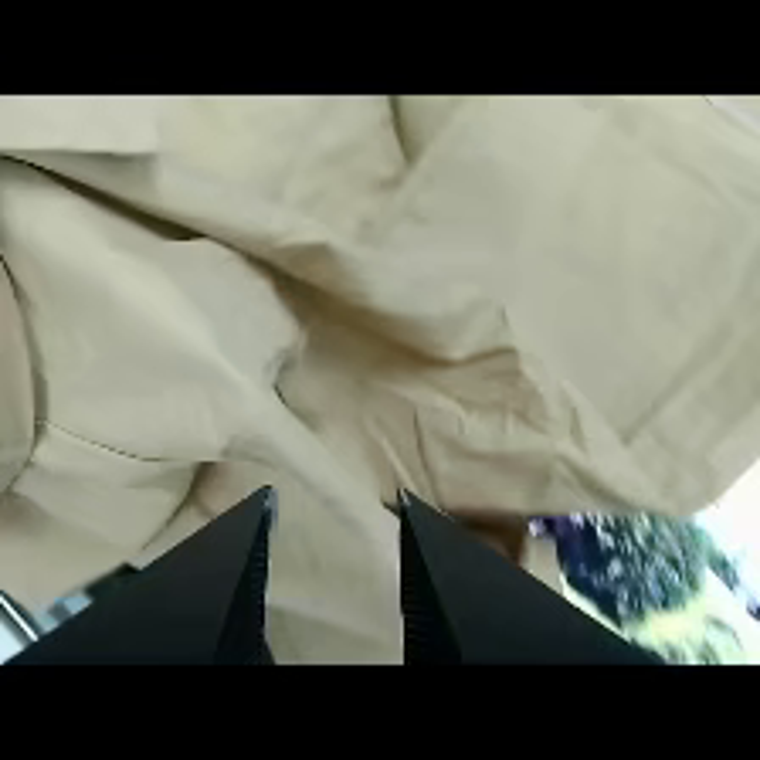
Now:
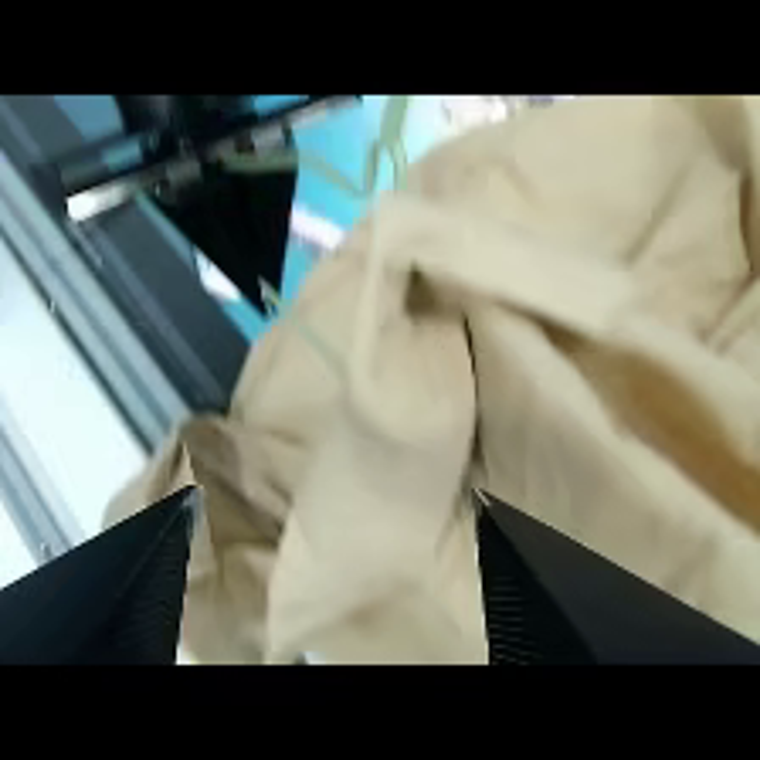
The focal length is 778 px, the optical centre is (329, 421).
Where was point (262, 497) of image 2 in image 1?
out of view
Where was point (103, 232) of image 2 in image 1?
out of view
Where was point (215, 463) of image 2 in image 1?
out of view
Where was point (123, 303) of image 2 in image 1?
out of view
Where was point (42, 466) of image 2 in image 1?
out of view
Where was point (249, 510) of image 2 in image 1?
out of view
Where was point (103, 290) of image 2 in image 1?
out of view
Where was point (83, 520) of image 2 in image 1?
out of view
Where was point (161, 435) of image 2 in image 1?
out of view
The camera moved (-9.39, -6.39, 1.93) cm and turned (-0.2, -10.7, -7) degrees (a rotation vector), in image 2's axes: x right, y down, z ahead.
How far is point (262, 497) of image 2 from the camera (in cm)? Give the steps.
Match in image 1: out of view, so can't triangulate
Estimated depth ~ 46.4 cm
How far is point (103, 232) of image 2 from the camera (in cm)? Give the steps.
Match in image 1: out of view, so can't triangulate
Estimated depth ~ 61.5 cm
